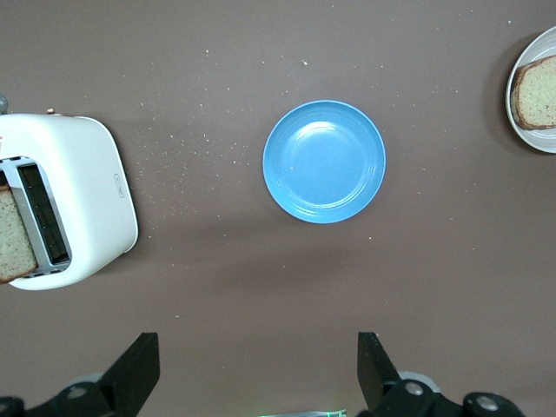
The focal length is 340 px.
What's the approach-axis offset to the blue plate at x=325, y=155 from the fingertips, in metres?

About 0.40m.

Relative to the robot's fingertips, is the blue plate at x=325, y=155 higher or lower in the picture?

Higher.

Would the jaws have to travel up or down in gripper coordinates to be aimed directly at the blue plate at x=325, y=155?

Up.

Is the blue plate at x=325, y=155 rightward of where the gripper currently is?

Yes.

